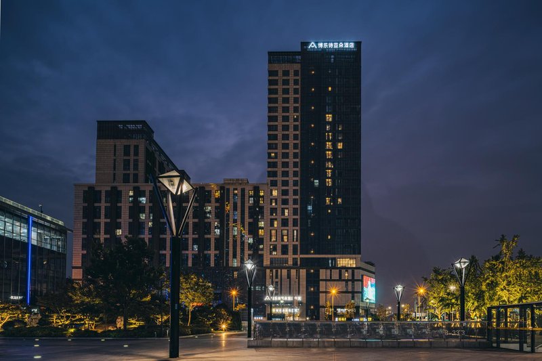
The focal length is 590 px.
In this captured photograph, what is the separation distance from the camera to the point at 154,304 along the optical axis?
51625mm

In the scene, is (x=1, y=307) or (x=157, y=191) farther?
(x=1, y=307)

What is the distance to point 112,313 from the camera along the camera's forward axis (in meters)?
49.5

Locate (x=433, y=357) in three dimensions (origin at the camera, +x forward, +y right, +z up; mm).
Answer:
(27219, 7497, -8201)

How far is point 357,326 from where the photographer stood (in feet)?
114

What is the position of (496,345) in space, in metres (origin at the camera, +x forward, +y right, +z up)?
(34.91, 13.39, -9.79)

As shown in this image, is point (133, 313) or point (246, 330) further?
point (246, 330)

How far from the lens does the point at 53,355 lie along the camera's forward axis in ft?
91.1

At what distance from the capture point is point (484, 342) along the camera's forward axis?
35250 millimetres

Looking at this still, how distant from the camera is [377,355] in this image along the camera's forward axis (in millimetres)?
28453

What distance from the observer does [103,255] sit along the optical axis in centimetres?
5131

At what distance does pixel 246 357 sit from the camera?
2653cm

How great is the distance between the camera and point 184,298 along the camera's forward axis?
64.7 metres

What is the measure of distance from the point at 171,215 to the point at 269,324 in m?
11.0

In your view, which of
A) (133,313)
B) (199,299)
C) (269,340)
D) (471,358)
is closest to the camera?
(471,358)

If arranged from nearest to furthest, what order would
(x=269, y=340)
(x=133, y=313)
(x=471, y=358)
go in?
1. (x=471, y=358)
2. (x=269, y=340)
3. (x=133, y=313)

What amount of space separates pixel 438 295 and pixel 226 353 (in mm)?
43413

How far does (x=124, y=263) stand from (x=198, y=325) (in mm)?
12469

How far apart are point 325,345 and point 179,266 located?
11.6 m

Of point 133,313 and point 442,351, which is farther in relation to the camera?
point 133,313

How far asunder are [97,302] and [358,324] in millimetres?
24829

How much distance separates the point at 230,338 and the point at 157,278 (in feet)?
36.0

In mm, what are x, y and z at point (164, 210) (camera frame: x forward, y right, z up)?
(27375, -4927, -1417)
